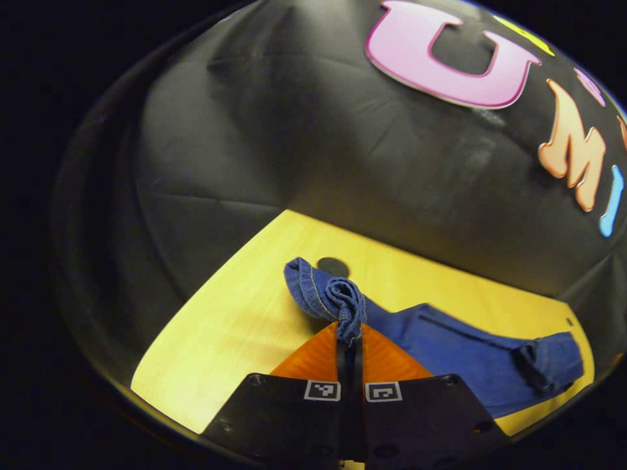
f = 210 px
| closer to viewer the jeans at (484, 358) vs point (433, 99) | jeans at (484, 358) |
